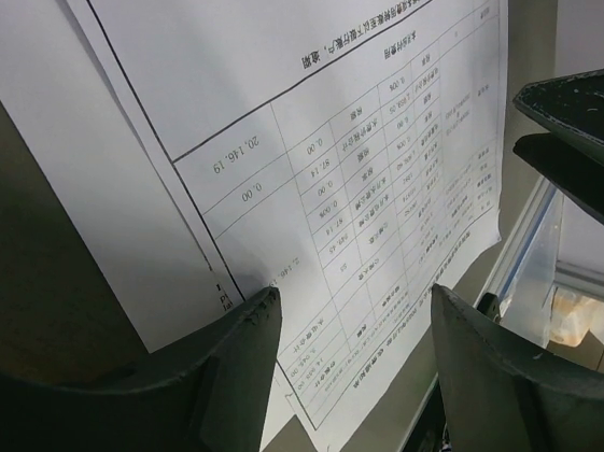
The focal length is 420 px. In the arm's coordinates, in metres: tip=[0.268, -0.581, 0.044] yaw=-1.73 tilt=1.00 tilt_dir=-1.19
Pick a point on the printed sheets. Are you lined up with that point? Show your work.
Printed sheets: pixel (354, 177)
Spot straight below the gripper: (306, 277)
Gap right in the image ≈ 0.027 m
Gap up in the image ≈ 0.035 m
Image right, in the arm's axes = (cos(yaw), sin(yaw)) = (cos(-1.73), sin(-1.73)) = (-0.159, -0.987)
Image up, in the arm's axes = (-sin(yaw), cos(yaw)) = (0.987, -0.159)
Move = gap right × image right + gap up × image up = 0.027 × (-0.159, -0.987) + 0.035 × (0.987, -0.159) = (0.030, -0.032) m
Target = tip + move = (0.268, -0.581) + (0.030, -0.032) = (0.298, -0.613) m
Distance to move = √(0.030² + (-0.032)²) = 0.044 m
Lined up (within 0.02 m)? 0.044 ≥ 0.02, so no
